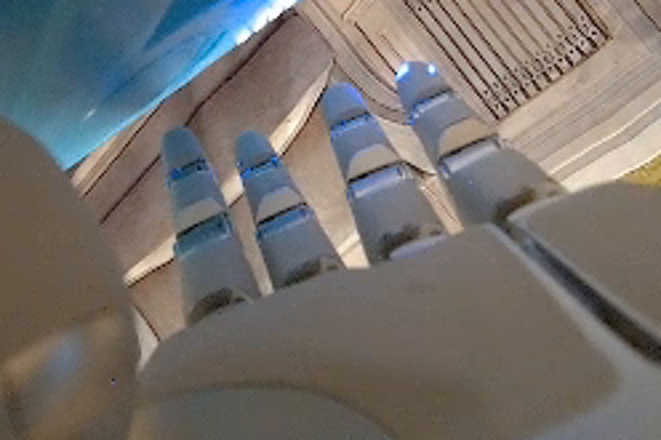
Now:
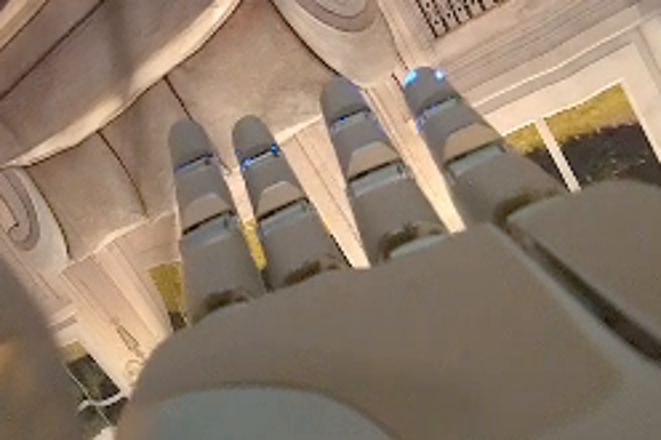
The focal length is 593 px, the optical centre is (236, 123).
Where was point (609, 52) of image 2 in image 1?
out of view
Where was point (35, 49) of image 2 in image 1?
[125, 178]
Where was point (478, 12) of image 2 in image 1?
[534, 92]
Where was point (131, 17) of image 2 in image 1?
[212, 139]
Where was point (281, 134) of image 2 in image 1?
hidden
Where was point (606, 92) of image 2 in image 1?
out of view
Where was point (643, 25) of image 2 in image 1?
out of view
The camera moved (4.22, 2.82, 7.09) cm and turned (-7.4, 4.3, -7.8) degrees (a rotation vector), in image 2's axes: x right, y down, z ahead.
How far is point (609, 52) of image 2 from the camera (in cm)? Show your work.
In image 1: out of view, so can't triangulate
Estimated depth ≈ 58.5 cm
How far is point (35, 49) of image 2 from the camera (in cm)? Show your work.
In image 1: (125, 178)
Lens distortion: small
Without the rotation = (125, 178) rotated by (7.4, -4.3, 7.8) degrees = (77, 83)
Disparity in x = 77 − 35 = 42 px
Pixels from centre = 77 − 236 = -159 px
Depth = (focal length × move right − pixels from centre × move ahead) / disparity = (593 × 4.22 − (-159) × 7.09) / 42 = (2502.46 − (-1127.31)) / 42 = 3629.77 / 42 = 86.4 cm
